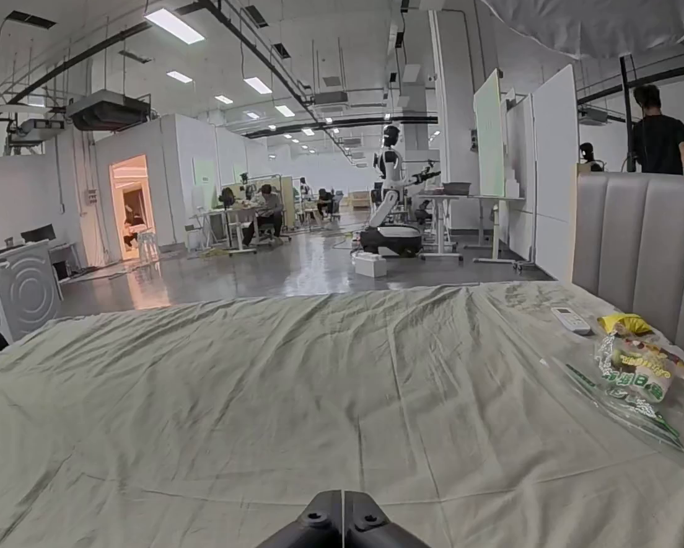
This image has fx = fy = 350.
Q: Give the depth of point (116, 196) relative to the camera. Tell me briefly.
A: It's 6.55 m away.
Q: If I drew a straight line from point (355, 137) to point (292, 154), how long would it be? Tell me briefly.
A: Straight line: 1.36 m.
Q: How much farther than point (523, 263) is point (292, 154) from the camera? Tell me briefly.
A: My estimate is 4.05 m.
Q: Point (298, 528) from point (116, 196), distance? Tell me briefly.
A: 8.26 m or so.
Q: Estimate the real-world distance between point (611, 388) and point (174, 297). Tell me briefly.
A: My estimate is 3.83 m.
